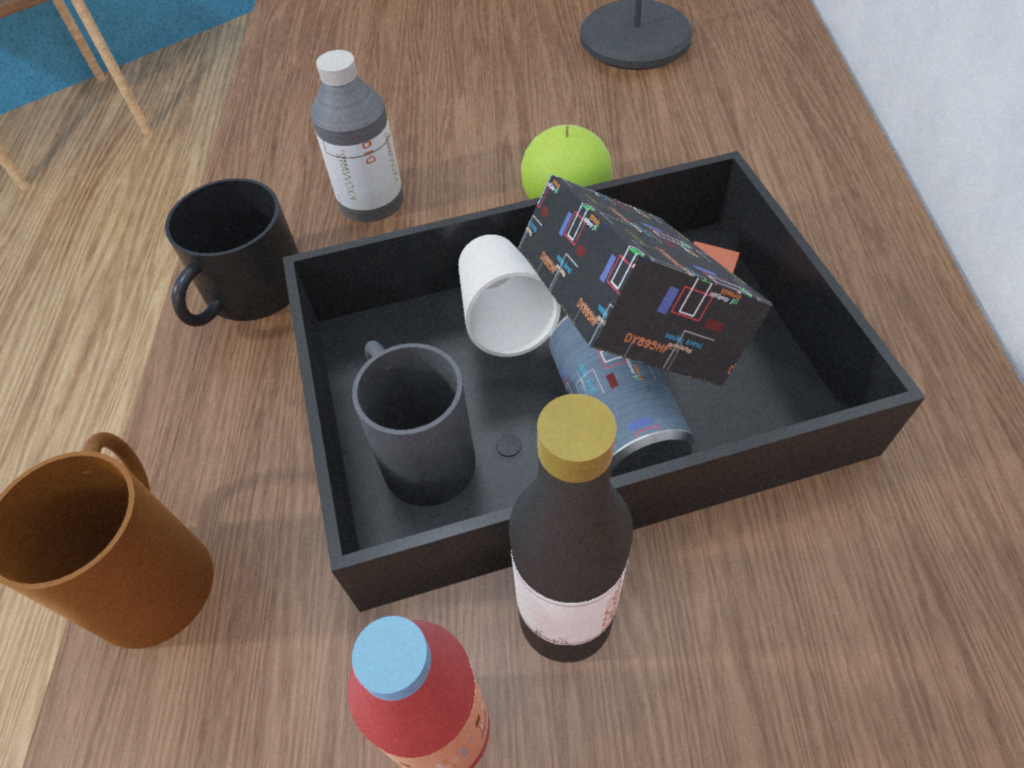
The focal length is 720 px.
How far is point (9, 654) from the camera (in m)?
1.33
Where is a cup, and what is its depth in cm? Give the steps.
Pixel: (507, 302)
Opposite edges: (463, 250), (534, 348)
Apparent size = sqrt((534 - 463)^2 + (348 - 250)^2) = 121 px
Real size ≈ 9.6 cm
Distance = focal length * real size / apparent size = 720 * 9.6 / 121 = 57.1 cm
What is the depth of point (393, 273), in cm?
58.9
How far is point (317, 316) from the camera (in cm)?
60.3
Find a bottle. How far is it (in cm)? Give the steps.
Pixel: (355, 141)
Opposite edges: (333, 51), (375, 220)
Apparent size = sqrt((375 - 333)^2 + (220 - 51)^2) = 174 px
Real size ≈ 14.8 cm
Distance = focal length * real size / apparent size = 720 * 14.8 / 174 = 61.2 cm
